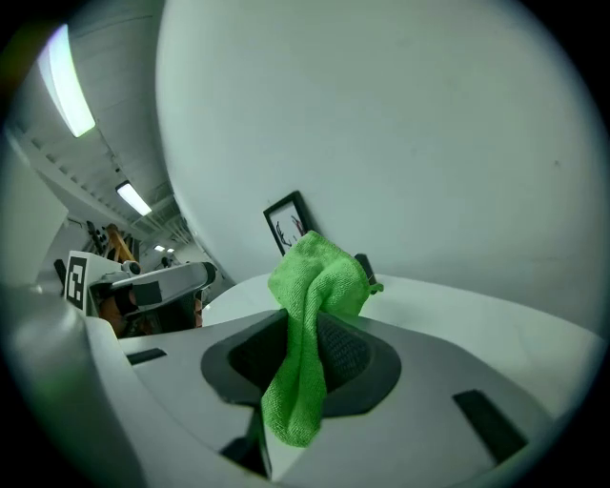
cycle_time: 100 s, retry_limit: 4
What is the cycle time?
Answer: 100 s
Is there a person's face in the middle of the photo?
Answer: No, there is no face in the middle of the photo.
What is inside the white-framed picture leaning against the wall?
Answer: The picture's frame is black, not white, and it holds a light sheet with dark marks on it.
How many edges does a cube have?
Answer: A cube has 12 edges.
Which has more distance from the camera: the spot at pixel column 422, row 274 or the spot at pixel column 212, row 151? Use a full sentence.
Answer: From the camera's viewpoint, the farther of the spot at pixel column 212, row 151 and the spot at pixel column 422, row 274 is the spot at pixel column 212, row 151.
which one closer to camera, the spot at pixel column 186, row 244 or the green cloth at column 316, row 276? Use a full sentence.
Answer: Depth-wise, of the spot at pixel column 186, row 244 and the green cloth at column 316, row 276, the nearer is the green cloth at column 316, row 276.
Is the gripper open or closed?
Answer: Closed on the cloth
